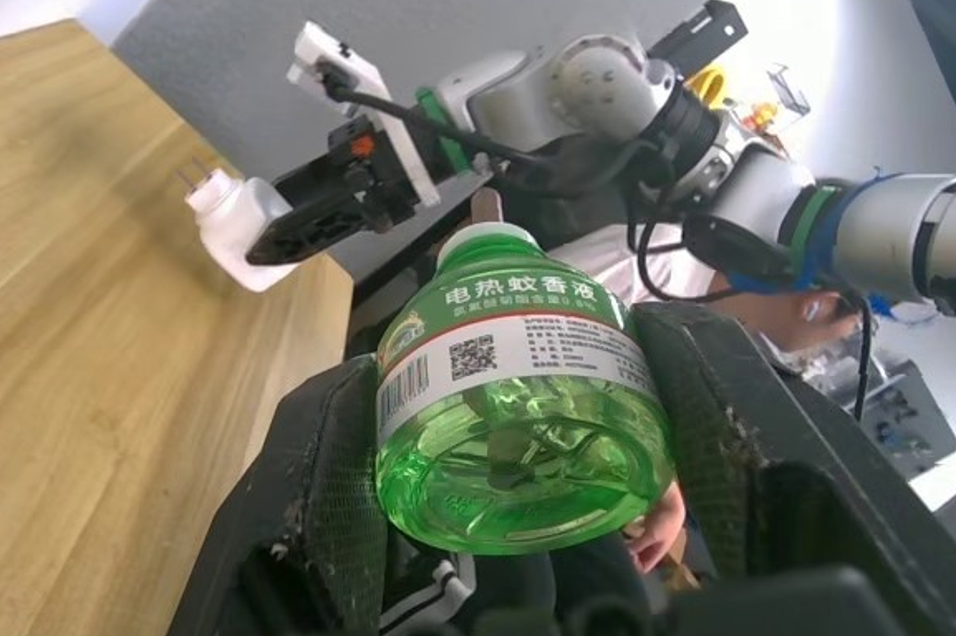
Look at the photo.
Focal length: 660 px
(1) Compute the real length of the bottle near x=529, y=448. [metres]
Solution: Around 0.055 metres
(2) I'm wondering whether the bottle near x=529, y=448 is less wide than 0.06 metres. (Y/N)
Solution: Y
